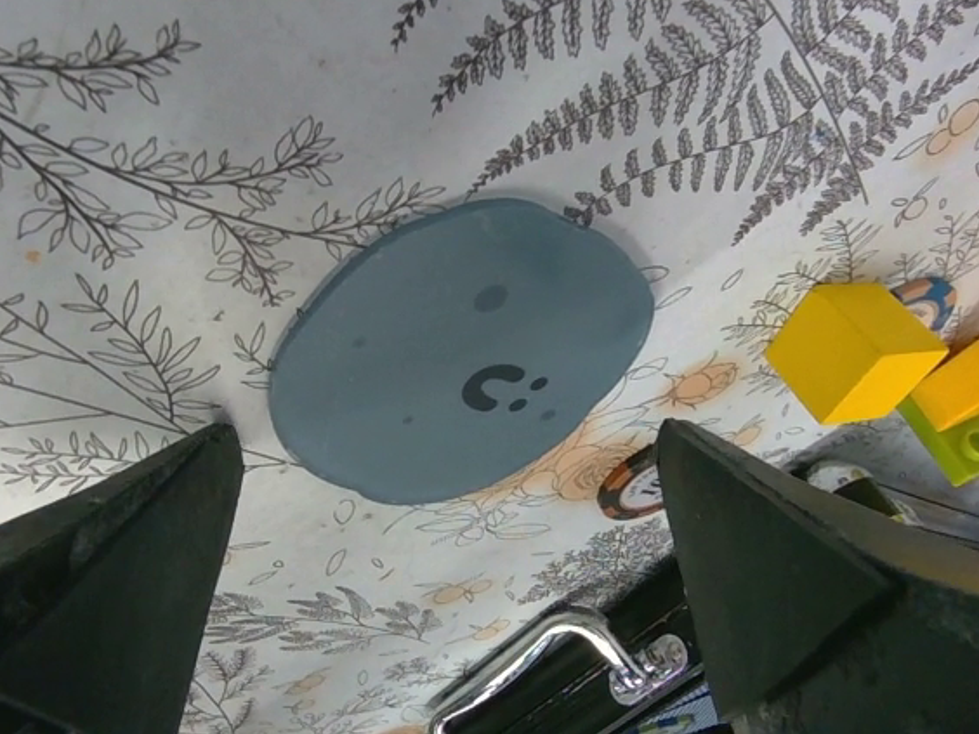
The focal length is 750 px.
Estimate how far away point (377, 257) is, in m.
0.13
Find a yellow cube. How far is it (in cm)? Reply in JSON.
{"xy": [856, 351], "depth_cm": 17.4}
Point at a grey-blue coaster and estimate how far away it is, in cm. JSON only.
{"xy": [467, 335], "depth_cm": 15.1}
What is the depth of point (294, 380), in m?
0.14
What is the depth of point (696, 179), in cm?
14.3
